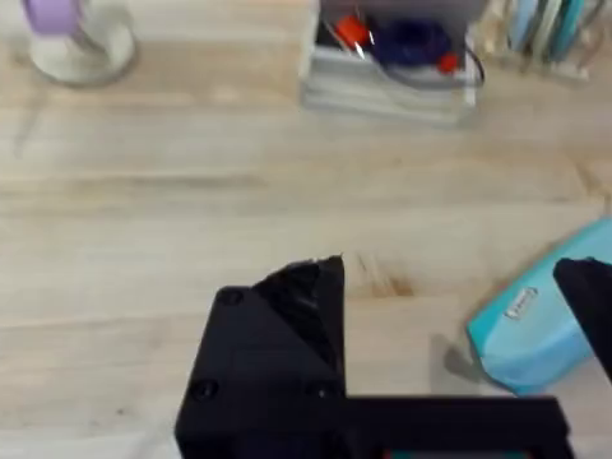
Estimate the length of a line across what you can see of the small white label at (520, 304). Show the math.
Physical size ≈ 3.2 cm
Endpoints: (511, 318), (532, 287)
Size in the image = √((532 − 511)² + (318 − 287)²) = 37 px
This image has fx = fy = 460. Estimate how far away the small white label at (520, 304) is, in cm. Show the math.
Distance = focal length × physical size ÷ size in the image = 460 × 3.2 ÷ 37 = 39.8 cm
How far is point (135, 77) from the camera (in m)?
0.495
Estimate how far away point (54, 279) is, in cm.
39.5
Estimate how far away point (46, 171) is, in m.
0.436
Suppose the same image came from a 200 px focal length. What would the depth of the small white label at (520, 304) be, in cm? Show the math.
Distance = focal length × physical size ÷ size in the image = 200 × 3.2 ÷ 37 = 17.3 cm
